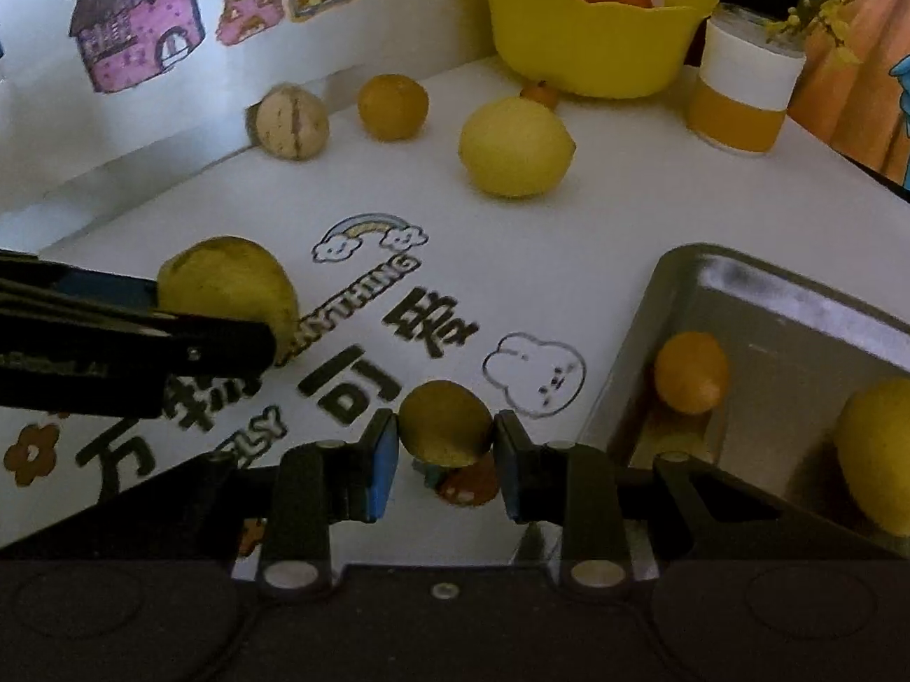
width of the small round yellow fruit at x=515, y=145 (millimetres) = 58
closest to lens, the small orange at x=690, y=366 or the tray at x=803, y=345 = small orange
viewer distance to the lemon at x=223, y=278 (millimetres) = 165
